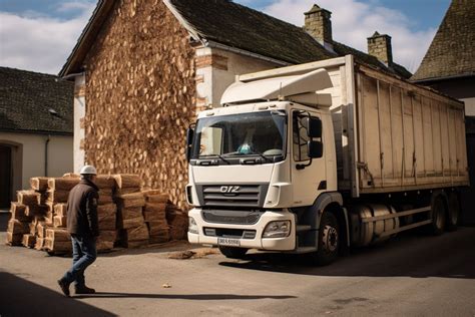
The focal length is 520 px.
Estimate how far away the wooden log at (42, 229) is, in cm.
1150.0
